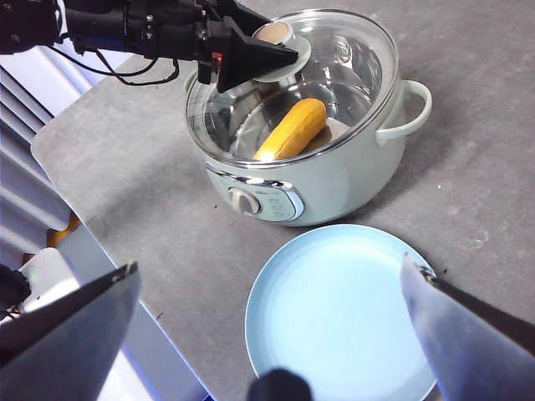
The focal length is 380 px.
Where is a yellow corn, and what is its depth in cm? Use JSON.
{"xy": [293, 129], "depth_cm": 44.3}
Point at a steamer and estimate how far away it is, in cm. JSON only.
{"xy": [335, 179], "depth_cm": 37.9}
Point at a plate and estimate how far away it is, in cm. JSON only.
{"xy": [335, 310], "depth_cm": 39.5}
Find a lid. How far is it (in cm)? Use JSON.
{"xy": [352, 68], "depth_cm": 46.2}
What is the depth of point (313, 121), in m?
0.45
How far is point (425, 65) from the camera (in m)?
0.56
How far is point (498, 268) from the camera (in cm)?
37.7
